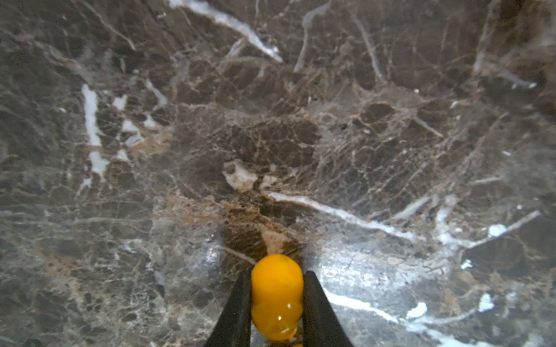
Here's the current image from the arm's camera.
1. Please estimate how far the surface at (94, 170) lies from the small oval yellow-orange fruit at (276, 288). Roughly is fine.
~10 centimetres.
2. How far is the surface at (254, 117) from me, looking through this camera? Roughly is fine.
~9 centimetres.
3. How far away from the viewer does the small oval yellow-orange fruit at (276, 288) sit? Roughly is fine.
~8 centimetres.
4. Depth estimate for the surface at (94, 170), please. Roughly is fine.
~9 centimetres.
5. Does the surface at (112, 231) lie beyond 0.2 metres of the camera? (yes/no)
No.
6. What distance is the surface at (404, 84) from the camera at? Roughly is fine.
~9 centimetres.
